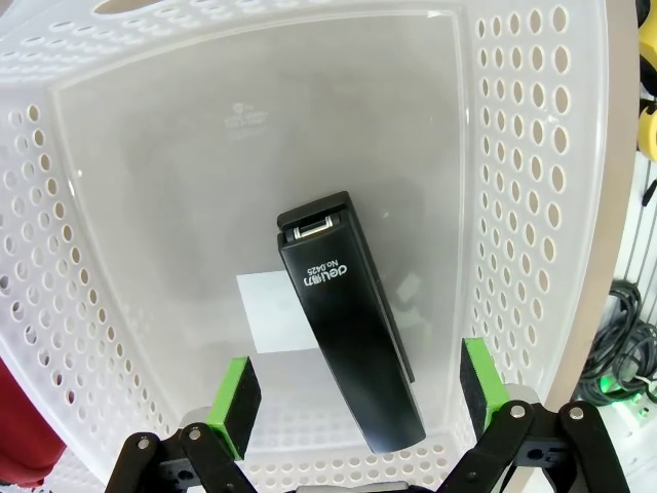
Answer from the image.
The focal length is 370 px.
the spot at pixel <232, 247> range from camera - 167 millimeters
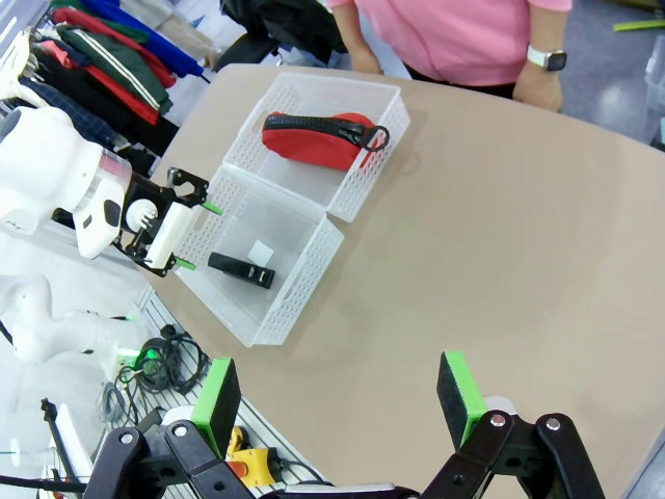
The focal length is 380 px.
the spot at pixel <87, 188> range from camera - 350 millimeters
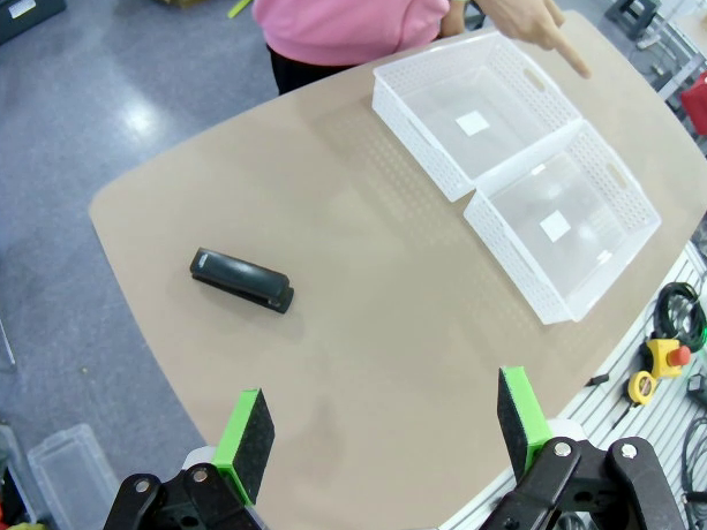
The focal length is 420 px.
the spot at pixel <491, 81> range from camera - 675 millimeters
